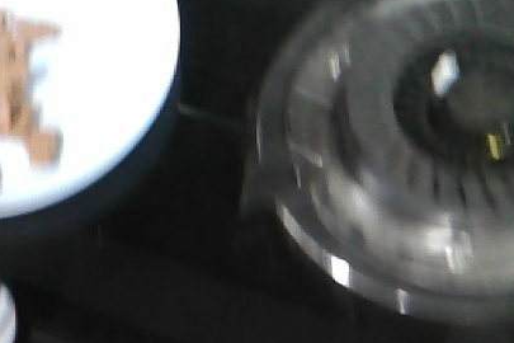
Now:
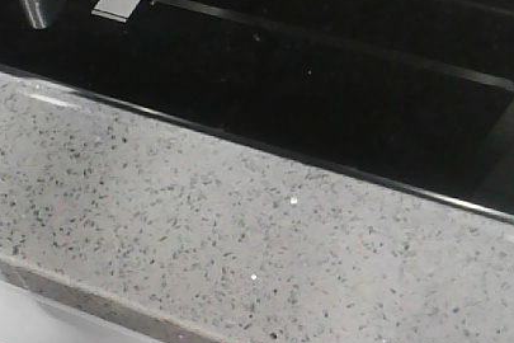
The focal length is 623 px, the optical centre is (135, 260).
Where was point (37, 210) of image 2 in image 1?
out of view
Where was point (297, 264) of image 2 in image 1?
out of view
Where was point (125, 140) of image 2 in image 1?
out of view
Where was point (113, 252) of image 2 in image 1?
out of view
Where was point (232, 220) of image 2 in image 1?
out of view
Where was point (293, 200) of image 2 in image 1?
out of view
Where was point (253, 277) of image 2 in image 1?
out of view
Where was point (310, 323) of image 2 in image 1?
out of view
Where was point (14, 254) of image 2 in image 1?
out of view
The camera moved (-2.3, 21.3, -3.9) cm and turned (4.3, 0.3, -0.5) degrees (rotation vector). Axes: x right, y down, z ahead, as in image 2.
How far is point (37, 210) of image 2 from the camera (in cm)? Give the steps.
Same point in image 1: out of view, so can't triangulate
Depth by eye ≈ 27.1 cm
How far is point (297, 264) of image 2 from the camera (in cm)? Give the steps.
Same point in image 1: out of view, so can't triangulate
Depth by eye ≈ 25.2 cm
